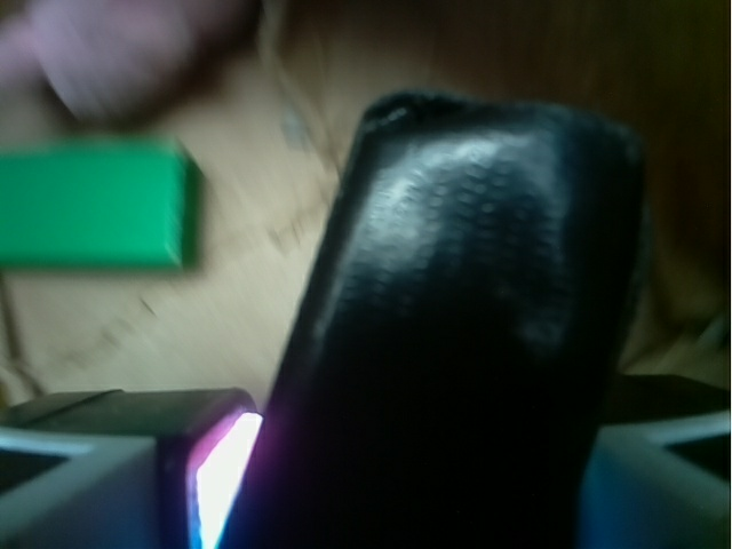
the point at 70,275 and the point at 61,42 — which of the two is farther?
the point at 70,275

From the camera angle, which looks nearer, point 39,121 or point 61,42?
point 61,42

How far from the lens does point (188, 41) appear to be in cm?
8.9

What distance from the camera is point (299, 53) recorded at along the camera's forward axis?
0.11 metres

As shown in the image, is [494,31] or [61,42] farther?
[494,31]

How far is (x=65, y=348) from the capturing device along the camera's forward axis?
0.10 m

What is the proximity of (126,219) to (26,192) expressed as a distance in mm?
31

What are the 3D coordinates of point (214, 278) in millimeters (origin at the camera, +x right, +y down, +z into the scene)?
(-37, 0, 105)

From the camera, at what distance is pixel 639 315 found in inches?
3.90

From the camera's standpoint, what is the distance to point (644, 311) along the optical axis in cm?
9.9

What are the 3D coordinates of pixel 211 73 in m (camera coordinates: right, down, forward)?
(-0.041, -0.062, 0.111)

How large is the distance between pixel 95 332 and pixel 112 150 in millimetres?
50

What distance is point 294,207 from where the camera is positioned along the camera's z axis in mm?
107

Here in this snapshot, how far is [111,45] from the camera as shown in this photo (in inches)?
3.26

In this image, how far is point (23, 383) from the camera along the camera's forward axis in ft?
0.32

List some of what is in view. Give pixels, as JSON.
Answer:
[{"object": "black box", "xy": [456, 333]}]

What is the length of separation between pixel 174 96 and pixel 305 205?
0.05m

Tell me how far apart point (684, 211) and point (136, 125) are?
0.16m
